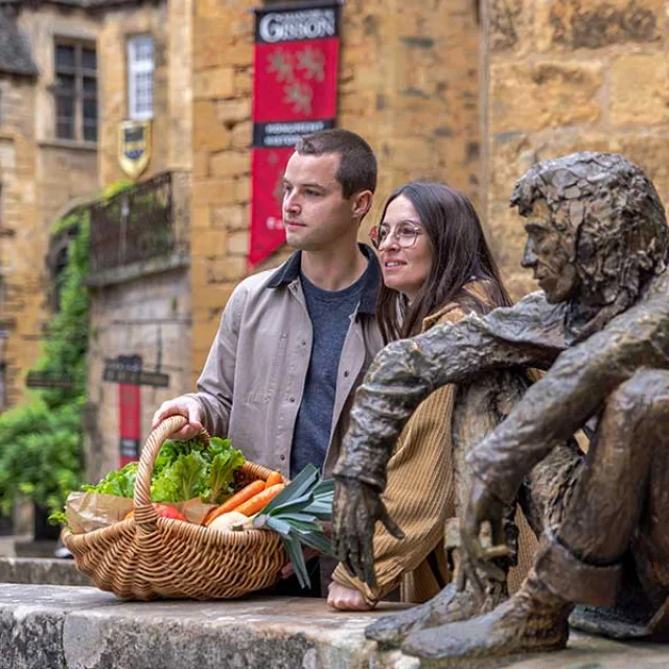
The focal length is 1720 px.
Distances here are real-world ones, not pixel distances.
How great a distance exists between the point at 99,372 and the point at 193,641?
18.9 meters

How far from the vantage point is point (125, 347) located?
69.4 feet

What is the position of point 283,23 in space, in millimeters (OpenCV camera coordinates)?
(-422, -2589, 14344)

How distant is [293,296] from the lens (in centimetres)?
463

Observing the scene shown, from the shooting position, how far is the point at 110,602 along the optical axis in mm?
4266

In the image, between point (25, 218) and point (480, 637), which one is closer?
point (480, 637)

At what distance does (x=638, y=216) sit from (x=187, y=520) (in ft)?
5.11

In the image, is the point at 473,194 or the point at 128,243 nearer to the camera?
the point at 473,194

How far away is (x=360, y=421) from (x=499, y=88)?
2904 millimetres

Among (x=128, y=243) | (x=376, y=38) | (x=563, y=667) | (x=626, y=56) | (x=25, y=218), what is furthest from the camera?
(x=25, y=218)

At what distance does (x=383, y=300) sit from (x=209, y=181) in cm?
1109

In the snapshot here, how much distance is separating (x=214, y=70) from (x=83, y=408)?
9365mm

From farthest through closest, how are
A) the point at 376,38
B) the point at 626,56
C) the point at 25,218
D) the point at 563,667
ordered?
1. the point at 25,218
2. the point at 376,38
3. the point at 626,56
4. the point at 563,667

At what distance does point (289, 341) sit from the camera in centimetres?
455

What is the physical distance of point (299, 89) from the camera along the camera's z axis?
14.1m

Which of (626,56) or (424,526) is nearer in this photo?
(424,526)

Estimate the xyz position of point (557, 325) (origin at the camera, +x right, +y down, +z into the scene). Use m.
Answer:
(0.44, -0.02, 3.37)

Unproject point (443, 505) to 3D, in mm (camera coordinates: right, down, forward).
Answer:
(247, 387, 3896)

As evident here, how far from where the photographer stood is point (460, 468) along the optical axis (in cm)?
338

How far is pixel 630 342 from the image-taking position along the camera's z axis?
3.08 meters

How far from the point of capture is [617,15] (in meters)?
5.89

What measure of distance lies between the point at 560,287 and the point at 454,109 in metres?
11.4

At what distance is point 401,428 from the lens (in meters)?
3.38
